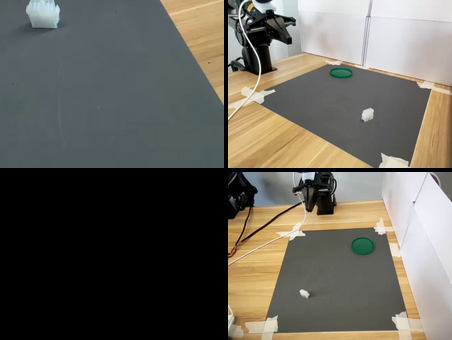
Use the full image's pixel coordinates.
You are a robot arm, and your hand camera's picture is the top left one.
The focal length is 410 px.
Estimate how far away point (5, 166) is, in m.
0.298
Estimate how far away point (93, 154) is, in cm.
29.0
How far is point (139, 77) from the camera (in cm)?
32.4
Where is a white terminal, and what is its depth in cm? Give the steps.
Position in the image: (44, 14)
Endpoints: (26, 14), (59, 14)
Apparent size = 59 − 26 = 33 px
Physical size ≈ 3.1 cm
Depth = focal length × physical size ÷ apparent size = 410 × 3.1 ÷ 33 = 38.5 cm
